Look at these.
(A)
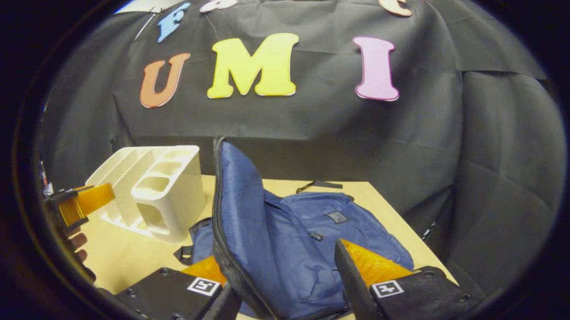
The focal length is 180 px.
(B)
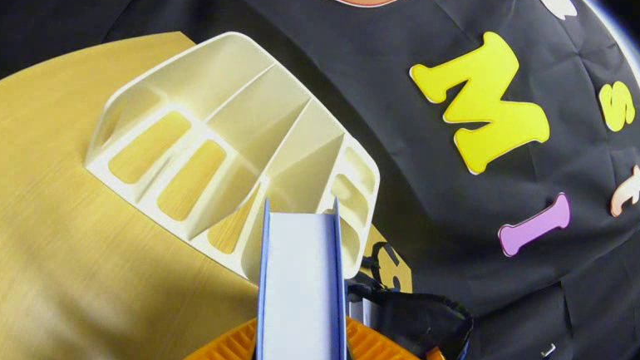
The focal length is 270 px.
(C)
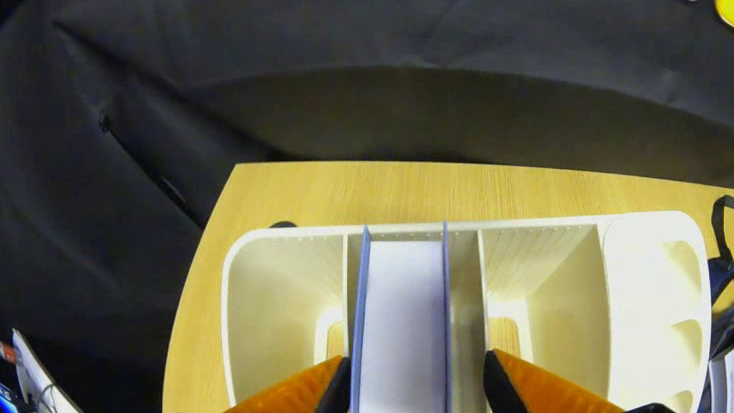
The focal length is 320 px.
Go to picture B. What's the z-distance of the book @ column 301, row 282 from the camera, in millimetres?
98 millimetres
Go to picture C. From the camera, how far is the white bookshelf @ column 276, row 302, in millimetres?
227 millimetres
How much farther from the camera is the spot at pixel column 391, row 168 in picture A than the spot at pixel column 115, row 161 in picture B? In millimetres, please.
398 millimetres
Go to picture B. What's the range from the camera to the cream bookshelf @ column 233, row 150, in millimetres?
428 millimetres
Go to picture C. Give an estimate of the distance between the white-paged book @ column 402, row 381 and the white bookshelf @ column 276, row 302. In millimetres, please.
158 millimetres
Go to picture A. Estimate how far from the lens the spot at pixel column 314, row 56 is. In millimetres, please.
565 millimetres
